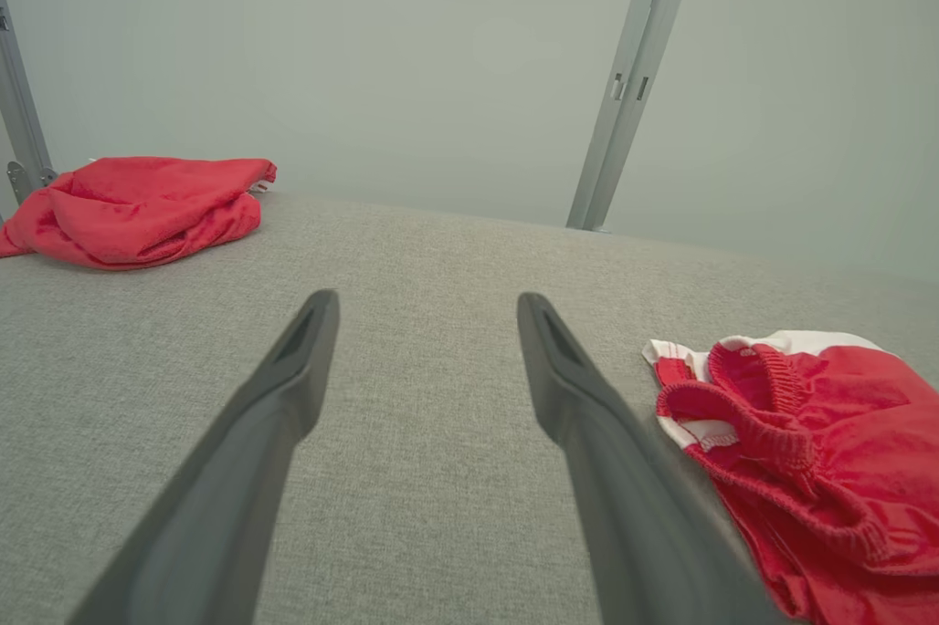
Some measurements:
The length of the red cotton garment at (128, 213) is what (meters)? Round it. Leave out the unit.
0.19
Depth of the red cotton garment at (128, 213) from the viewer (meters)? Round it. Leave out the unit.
0.34
